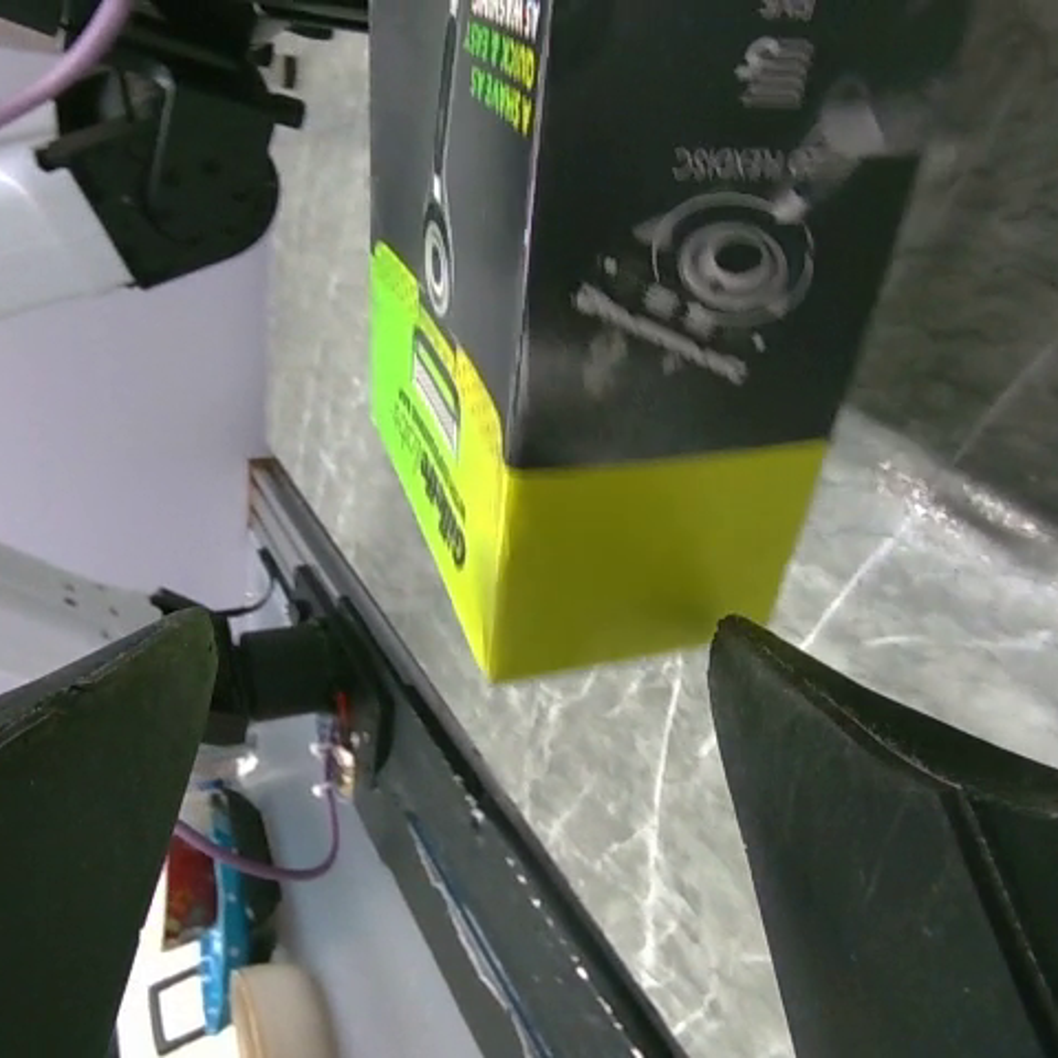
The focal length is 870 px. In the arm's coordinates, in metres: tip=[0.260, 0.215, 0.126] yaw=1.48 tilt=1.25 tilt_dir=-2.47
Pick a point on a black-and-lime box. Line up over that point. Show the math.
Black-and-lime box: at (638, 199)
Where the gripper would land: (920, 580)
Error right in the image ≈ 0.041 m, ignoring height (the point only appears left of the landing spot because of the viewpoint)
Error up in the image ≈ 0.063 m
Image right, in the arm's axes = (cos(yaw), sin(yaw)) = (cos(1.48), sin(1.48)) = (0.091, 0.996)
Image up, in the arm's axes = (-sin(yaw), cos(yaw)) = (-0.996, 0.091)
Move = error right · image right + error up · image up = 0.041 · (0.091, 0.996) + 0.063 · (-0.996, 0.091) = (-0.059, 0.047) m
New position = tip + move = (0.260, 0.215) + (-0.059, 0.047) = (0.201, 0.262) m
Length of the move = √((-0.059)² + 0.047²) = 0.075 m
Lined up before moving (within 0.02 m)? 0.075 ≥ 0.02, so no
